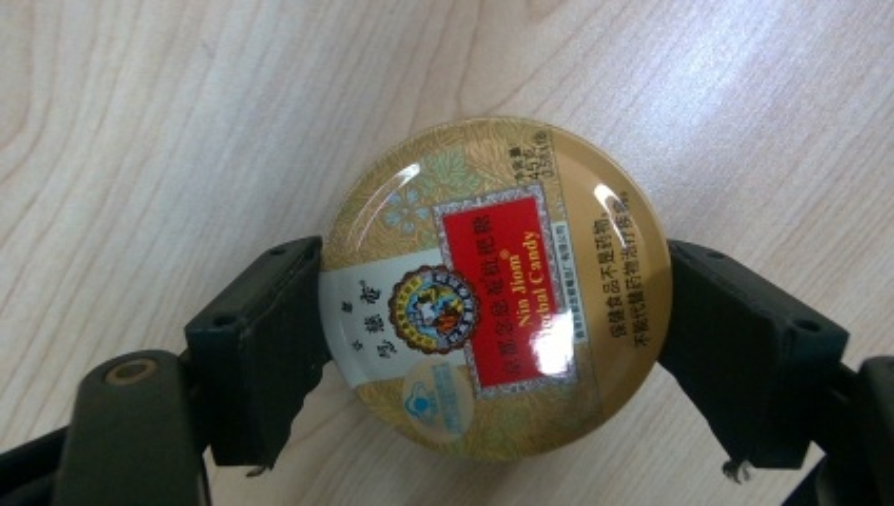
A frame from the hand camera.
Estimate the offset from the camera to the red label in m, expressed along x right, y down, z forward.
(0.008, -0.004, 0.082)

